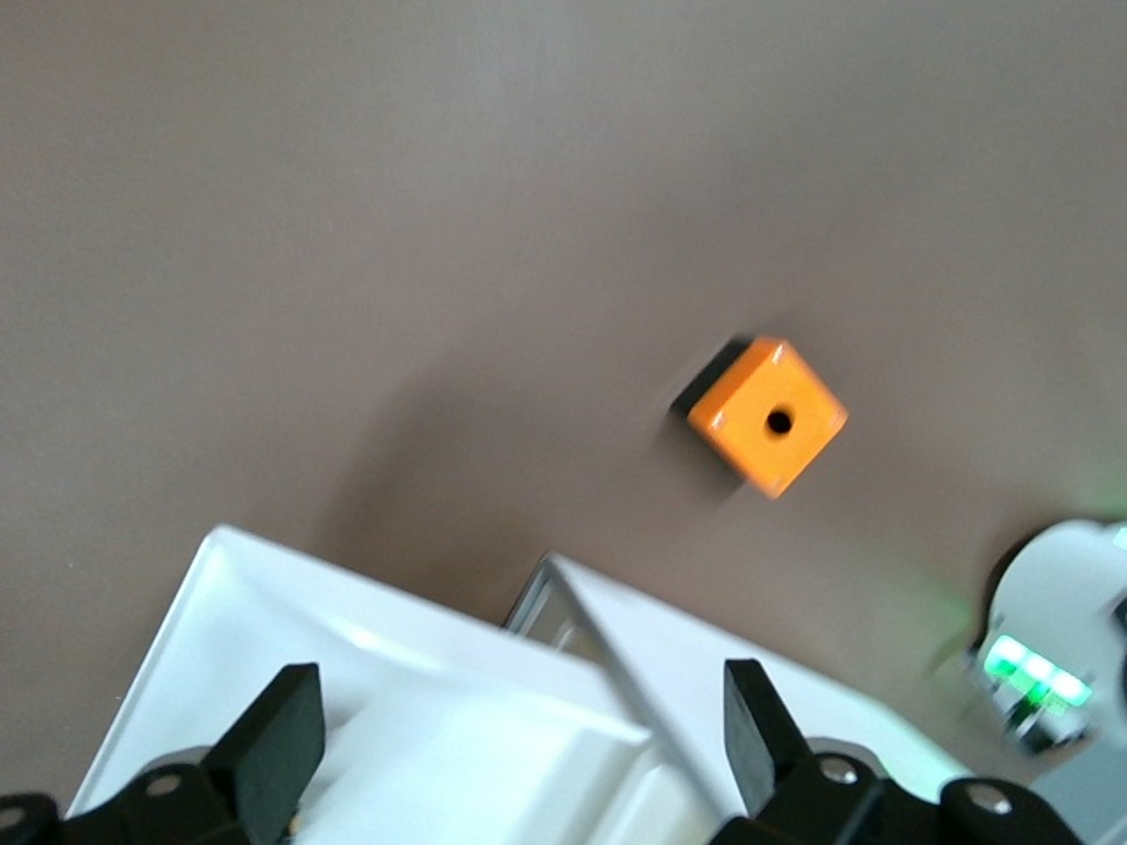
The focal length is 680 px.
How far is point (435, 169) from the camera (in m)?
0.419
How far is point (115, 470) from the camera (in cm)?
41.4
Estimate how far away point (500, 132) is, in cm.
42.3
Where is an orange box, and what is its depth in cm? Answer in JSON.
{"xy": [758, 404], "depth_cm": 44.3}
